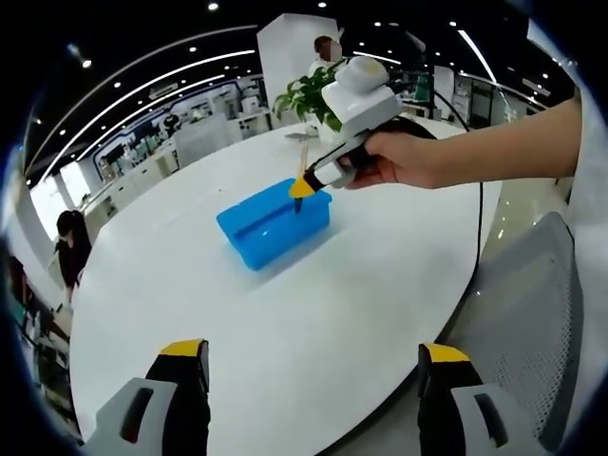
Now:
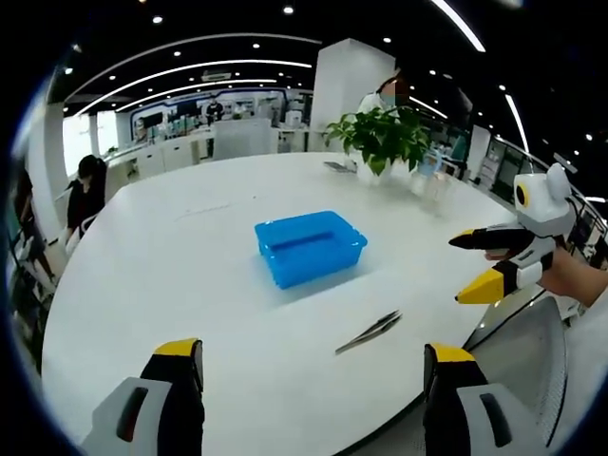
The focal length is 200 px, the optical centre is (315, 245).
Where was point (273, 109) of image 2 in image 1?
[227, 103]
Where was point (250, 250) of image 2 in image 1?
[220, 241]
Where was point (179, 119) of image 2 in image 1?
[140, 143]
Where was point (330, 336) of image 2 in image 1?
[311, 306]
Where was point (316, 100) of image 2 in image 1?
[268, 80]
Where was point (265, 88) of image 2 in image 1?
[215, 85]
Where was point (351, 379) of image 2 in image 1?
[341, 348]
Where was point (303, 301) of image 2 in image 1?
[278, 277]
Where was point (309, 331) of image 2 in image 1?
[288, 306]
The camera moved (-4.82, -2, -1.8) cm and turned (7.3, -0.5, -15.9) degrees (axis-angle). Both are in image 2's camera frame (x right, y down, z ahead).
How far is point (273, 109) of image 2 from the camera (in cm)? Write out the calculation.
In image 1: (227, 103)
Lens distortion: too large to triangulate
Depth ≈ 260.8 cm
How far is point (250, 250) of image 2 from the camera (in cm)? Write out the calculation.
In image 1: (220, 241)
Lens distortion: too large to triangulate
Depth ≈ 37.5 cm
